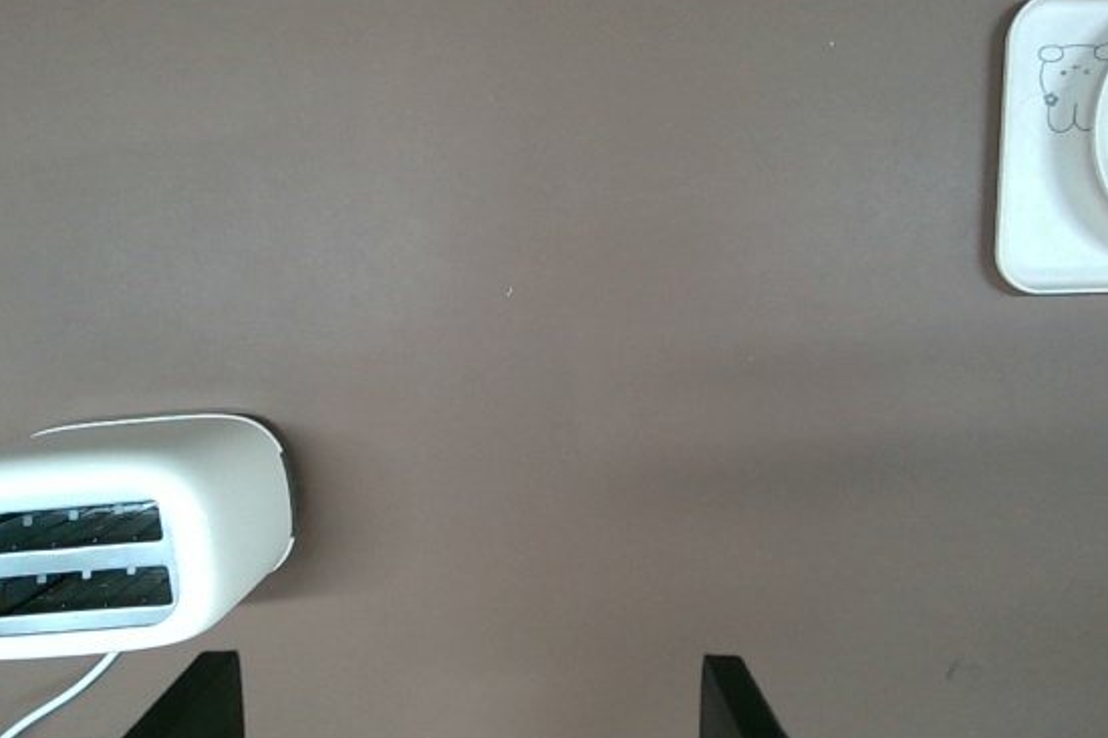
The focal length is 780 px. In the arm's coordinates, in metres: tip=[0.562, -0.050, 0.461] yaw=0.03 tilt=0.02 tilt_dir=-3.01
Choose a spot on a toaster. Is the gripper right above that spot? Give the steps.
Toaster: at (79, 541)
Where the gripper would land: (521, 432)
Error right in the picture: about -0.285 m
Error up in the picture: about -0.052 m
Picture right, in the arm's axes = (cos(yaw), sin(yaw)) = (cos(0.03), sin(0.03)) = (1.000, 0.030)
Picture up, in the arm's axes = (-sin(yaw), cos(yaw)) = (-0.030, 1.000)
Move = error right * picture right + error up * picture up = -0.285 * (1.000, 0.030) + (-0.052) * (-0.030, 1.000) = (-0.283, -0.061) m
New position = tip + move = (0.562, -0.050) + (-0.283, -0.061) = (0.279, -0.111) m
Length of the move = sqrt((-0.283)^2 + (-0.061)^2) = 0.289 m
Lined up (within 0.02 m)? 0.289 >= 0.02, so no
